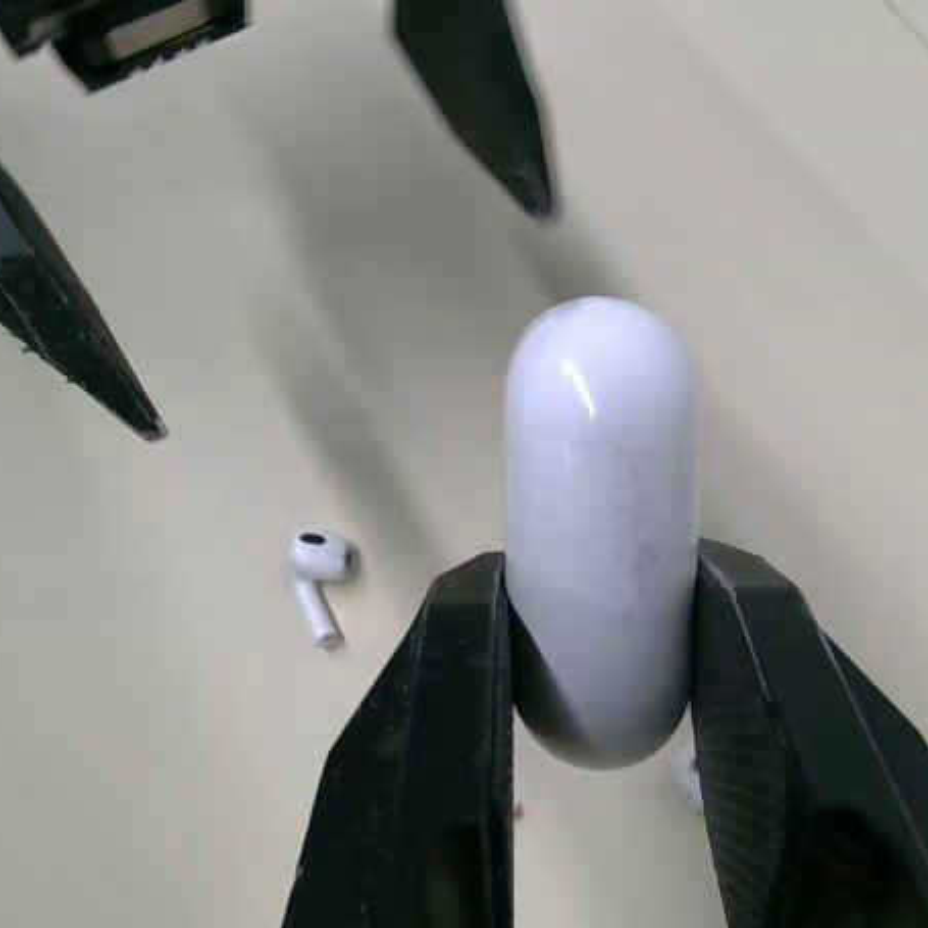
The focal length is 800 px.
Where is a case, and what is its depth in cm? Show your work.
Location: (600, 512)
Edge pixels: (601, 298), (601, 767)
Size in the image = 767 − 298 = 469 px
Physical size ≈ 4.9 cm
Depth = focal length × physical size / size in the image = 800 × 4.9 / 469 = 8.4 cm
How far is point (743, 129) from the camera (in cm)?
25.1
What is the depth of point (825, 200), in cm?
24.3
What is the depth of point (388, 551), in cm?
21.7
